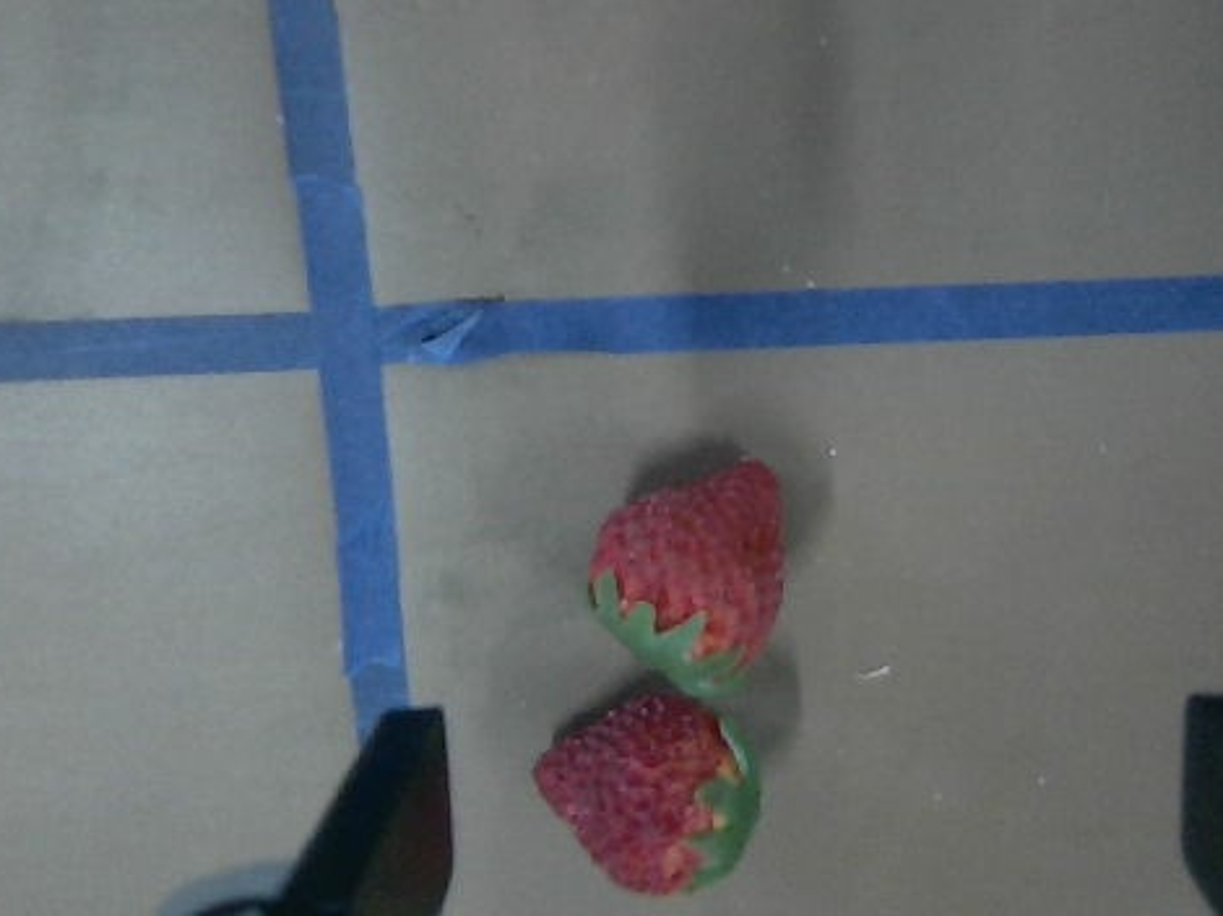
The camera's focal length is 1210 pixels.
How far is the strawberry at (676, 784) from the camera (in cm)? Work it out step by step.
Real size ≈ 3.2 cm
Opposite edges: (583, 847), (739, 743)
Apparent size = √((739 - 583)² + (847 - 743)²) = 187 px
Distance from the camera = focal length × real size / apparent size = 1210 × 3.2 / 187 = 20.7 cm
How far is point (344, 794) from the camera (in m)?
0.124
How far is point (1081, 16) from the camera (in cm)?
18.8
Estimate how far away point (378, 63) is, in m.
0.182
